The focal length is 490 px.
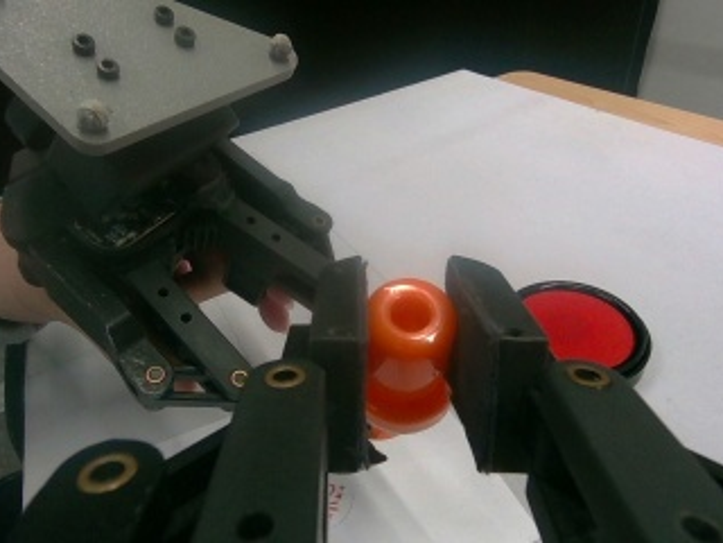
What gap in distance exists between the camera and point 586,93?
1.787 feet

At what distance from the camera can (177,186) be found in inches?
5.83

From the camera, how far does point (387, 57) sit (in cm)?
84.9

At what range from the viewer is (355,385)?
7.7 centimetres

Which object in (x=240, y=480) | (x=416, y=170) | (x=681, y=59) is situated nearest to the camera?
(x=240, y=480)

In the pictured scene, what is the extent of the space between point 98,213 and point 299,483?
111 mm

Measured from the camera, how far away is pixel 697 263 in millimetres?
277

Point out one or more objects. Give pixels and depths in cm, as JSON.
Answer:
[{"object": "orange stamp", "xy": [410, 340], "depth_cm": 9.3}]

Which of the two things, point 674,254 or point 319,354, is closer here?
point 319,354

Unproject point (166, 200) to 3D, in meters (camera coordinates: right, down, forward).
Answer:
(-0.058, -0.021, 0.146)

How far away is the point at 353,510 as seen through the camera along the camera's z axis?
18.7cm

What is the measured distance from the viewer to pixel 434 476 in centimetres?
19.4

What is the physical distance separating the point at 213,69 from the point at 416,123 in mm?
390

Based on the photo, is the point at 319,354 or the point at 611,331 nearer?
the point at 319,354

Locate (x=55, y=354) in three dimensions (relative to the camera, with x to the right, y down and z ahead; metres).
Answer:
(-0.174, 0.047, 0.276)

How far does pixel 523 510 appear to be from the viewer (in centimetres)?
18.0

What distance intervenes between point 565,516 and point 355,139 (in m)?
0.434

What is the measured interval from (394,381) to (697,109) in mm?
1822
